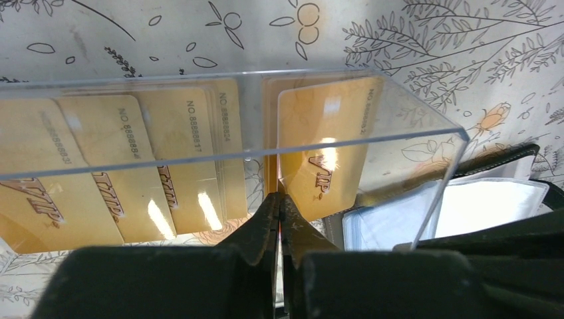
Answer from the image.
Question: Guess how far the surface at (400,42) is from the lens.
A) 0.24 m B) 0.07 m C) 0.13 m D) 0.04 m
Answer: C

Question: Camera-wise, the surface at (295,167) or the surface at (278,213), which is closer?
A) the surface at (295,167) B) the surface at (278,213)
Answer: B

Question: What's the straight distance from the surface at (494,94) over to the surface at (339,124)?
A) 0.07 m B) 0.10 m
Answer: B

Question: Is it more than 0.1 m from the camera to the surface at (494,94)?
A) No B) Yes
Answer: B

